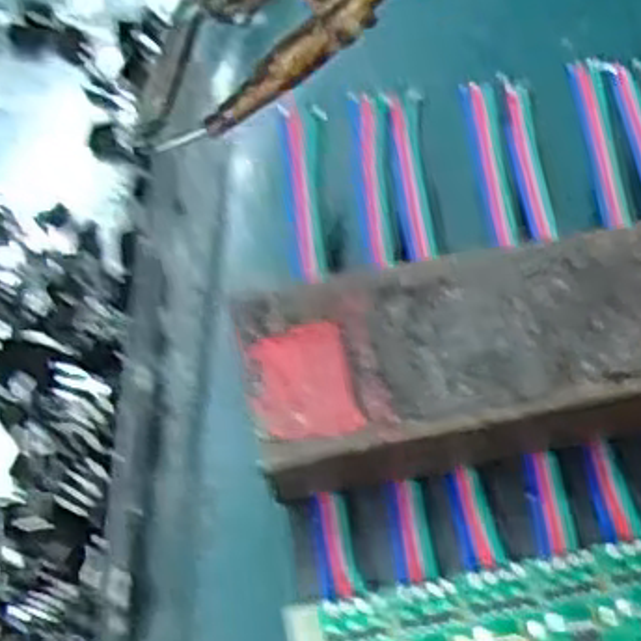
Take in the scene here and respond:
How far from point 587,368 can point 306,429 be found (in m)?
0.047

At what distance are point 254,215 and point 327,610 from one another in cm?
8.7

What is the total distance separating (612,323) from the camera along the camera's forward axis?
20.1 centimetres

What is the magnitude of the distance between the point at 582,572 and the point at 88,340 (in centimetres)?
9.8

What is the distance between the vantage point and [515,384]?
0.195 m

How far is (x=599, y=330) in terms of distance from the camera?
0.200 meters

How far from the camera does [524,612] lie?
0.197 m

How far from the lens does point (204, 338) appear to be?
0.242 metres

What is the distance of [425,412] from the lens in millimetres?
193

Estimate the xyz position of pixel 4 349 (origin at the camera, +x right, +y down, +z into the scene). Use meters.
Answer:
(-0.058, 0.005, 0.231)

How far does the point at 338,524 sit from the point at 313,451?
0.020 meters

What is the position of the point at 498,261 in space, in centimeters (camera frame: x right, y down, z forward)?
(3.0, -1.0, 20.7)

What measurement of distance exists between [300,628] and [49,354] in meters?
0.071

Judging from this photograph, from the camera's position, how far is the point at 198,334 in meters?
0.242

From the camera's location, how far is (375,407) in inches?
7.62

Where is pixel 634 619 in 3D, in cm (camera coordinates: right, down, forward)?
(5.1, 4.9, 19.6)

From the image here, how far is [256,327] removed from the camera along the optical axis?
20.1 centimetres

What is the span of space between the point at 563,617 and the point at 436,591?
0.021m
